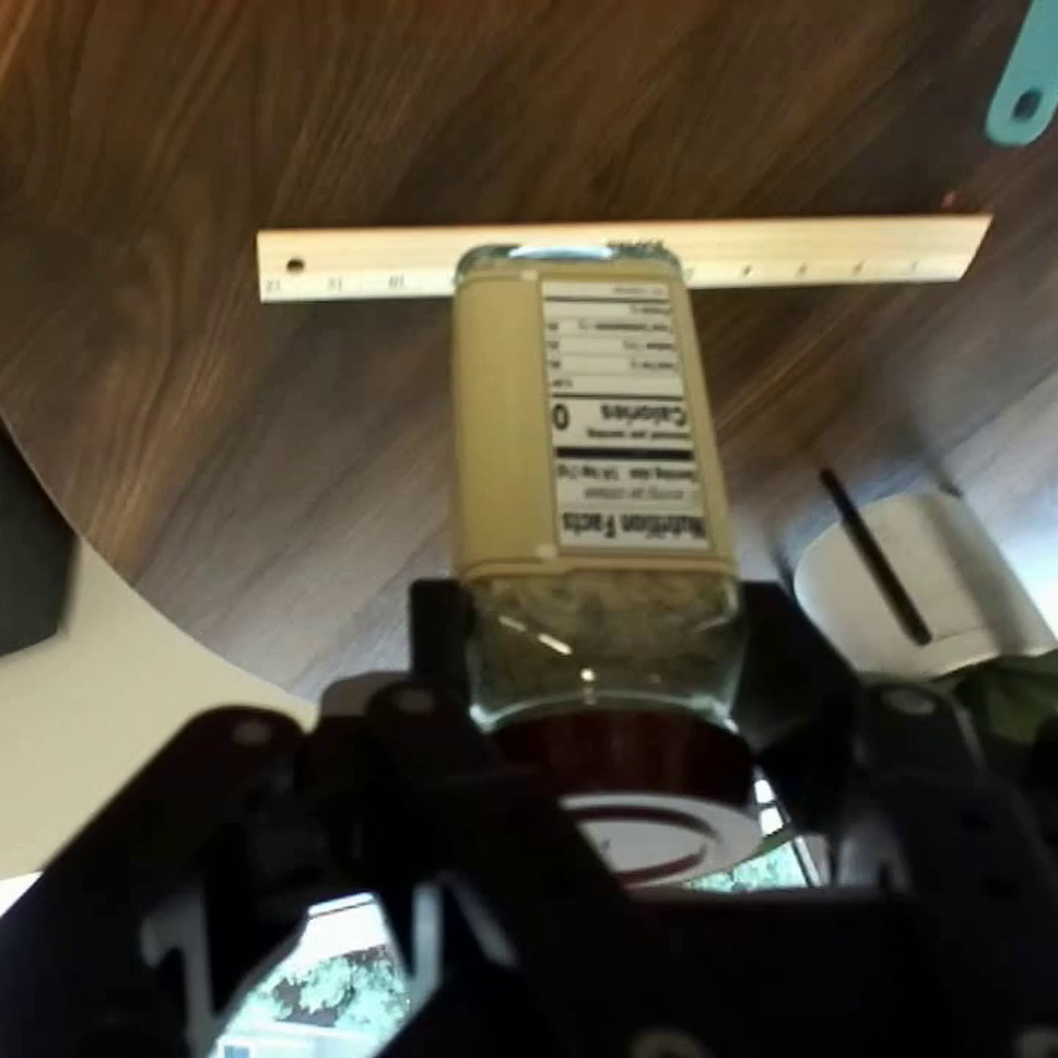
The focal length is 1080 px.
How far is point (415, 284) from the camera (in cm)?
45.0
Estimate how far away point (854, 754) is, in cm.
11.8
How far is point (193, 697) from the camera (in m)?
1.236
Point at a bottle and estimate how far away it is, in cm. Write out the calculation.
Position in the image: (594, 534)
Opposite edges: (457, 577), (732, 548)
Size in the image = sqrt((732 - 457)^2 + (577 - 548)^2) = 277 px
Physical size ≈ 4.1 cm
Depth = focal length * physical size / size in the image = 1080 * 4.1 / 277 = 16.0 cm
